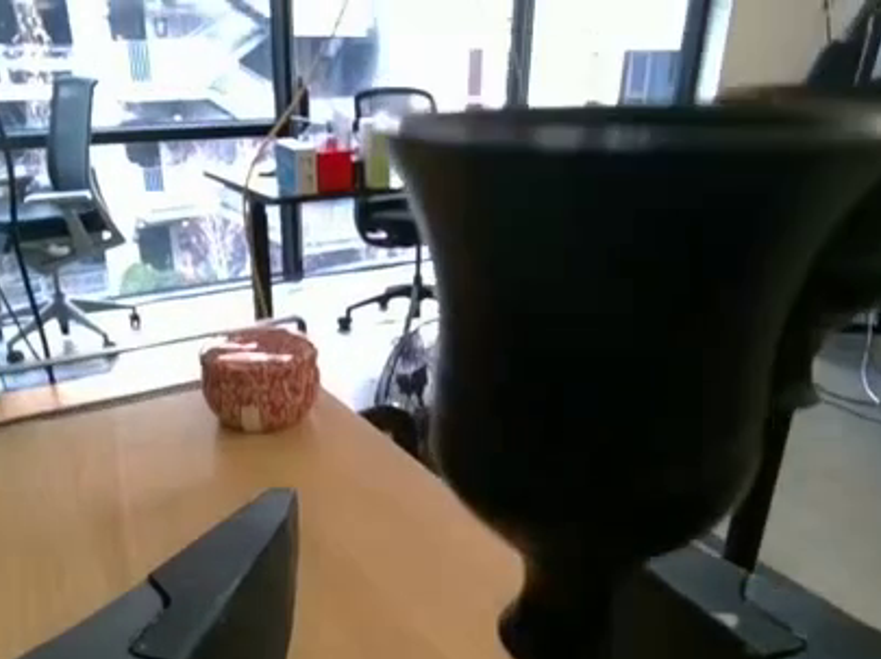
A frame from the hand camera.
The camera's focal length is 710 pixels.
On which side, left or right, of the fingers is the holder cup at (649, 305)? Right.
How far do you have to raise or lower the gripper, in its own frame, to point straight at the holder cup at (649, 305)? Up 4.2 cm.
